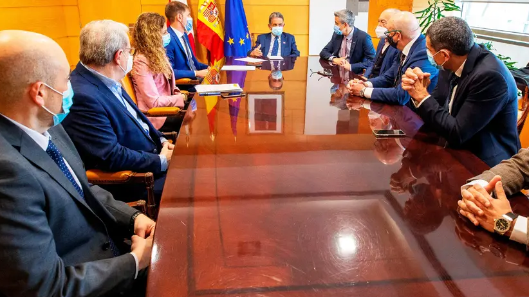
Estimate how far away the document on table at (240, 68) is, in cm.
376.0
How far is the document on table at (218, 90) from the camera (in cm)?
272.5
